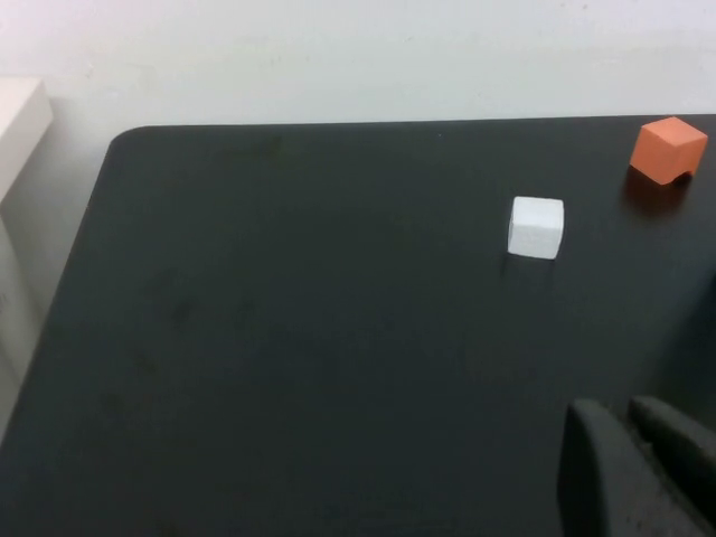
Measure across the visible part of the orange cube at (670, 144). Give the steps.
Physical span ≈ 5.4 cm
Edges: (653, 179), (682, 121)
Span in pixels = √((682 − 653)² + (179 − 121)²) = 65 px
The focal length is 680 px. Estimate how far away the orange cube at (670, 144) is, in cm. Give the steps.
Distance = focal length × physical span ÷ span in pixels = 680 × 5.4 ÷ 65 = 56.5 cm
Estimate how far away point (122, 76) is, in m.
0.59
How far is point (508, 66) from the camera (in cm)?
61.7
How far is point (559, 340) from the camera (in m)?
0.42
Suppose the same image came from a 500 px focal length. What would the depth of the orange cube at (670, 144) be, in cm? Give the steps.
Distance = focal length × physical span ÷ span in pixels = 500 × 5.4 ÷ 65 = 41.5 cm
